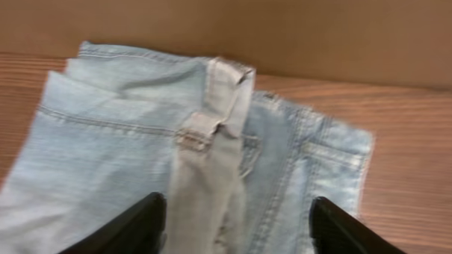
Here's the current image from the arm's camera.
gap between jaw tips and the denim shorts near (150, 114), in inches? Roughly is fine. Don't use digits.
Six inches.

